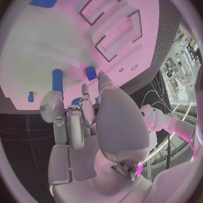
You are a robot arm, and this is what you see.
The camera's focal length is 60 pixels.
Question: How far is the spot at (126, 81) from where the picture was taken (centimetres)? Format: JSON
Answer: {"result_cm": 25.5}

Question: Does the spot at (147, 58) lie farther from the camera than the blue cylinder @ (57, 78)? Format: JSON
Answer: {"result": true}

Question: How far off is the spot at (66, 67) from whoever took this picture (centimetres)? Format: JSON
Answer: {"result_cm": 7.8}

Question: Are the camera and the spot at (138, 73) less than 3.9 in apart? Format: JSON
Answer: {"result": false}

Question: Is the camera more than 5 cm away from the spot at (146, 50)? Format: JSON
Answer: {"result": true}

